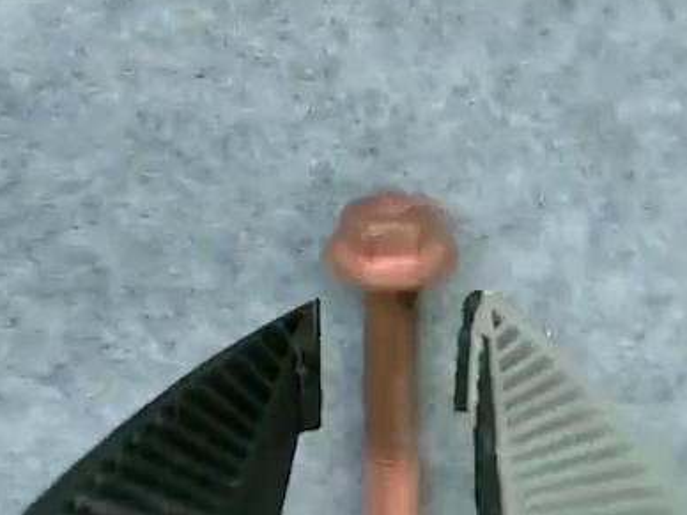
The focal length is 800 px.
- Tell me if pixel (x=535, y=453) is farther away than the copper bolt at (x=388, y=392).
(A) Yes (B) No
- (B)
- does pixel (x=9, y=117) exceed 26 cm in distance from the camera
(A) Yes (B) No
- (B)
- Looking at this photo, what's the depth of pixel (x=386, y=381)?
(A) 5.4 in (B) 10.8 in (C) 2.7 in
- (A)
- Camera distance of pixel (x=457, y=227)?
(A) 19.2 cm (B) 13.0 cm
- (B)
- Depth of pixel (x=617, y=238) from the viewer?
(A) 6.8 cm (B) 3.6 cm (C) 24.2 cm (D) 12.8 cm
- (D)
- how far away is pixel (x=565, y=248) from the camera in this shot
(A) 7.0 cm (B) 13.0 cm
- (B)
